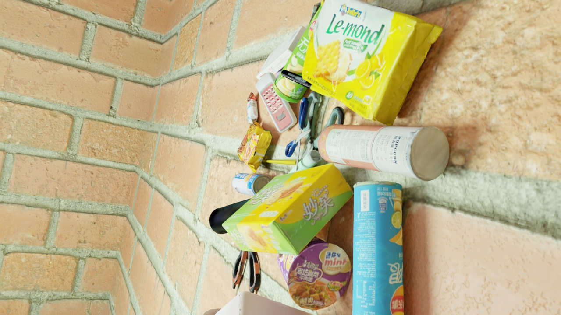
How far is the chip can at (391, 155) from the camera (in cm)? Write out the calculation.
Opposite edges: (318, 150), (449, 153)
True span parallel to the image plane ~ 19.8 cm
Span in pixels = sqrt((449 - 318)**2 + (153 - 150)**2) = 131 px
Focal length ~ 400 px
Depth = focal length * true span / span in pixels = 400 * 19.8 / 131 = 60.5 cm
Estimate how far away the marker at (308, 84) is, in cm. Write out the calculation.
Opposite edges: (281, 73), (329, 95)
True span parallel to the image plane ~ 10.6 cm
Span in pixels = sqrt((329 - 281)**2 + (95 - 73)**2) = 53 px
Depth = focal length * true span / span in pixels = 400 * 10.6 / 53 = 80.0 cm
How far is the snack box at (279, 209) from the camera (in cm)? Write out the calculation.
Opposite edges: (242, 250), (336, 167)
True span parallel to the image plane ~ 22.5 cm
Span in pixels = sqrt((336 - 242)**2 + (250 - 167)**2) = 125 px
Depth = focal length * true span / span in pixels = 400 * 22.5 / 125 = 72.0 cm
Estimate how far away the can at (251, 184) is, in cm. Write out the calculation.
Opposite edges: (233, 178), (268, 182)
True span parallel to the image plane ~ 8.7 cm
Span in pixels = sqrt((268 - 233)**2 + (182 - 178)**2) = 35 px
Depth = focal length * true span / span in pixels = 400 * 8.7 / 35 = 99.4 cm
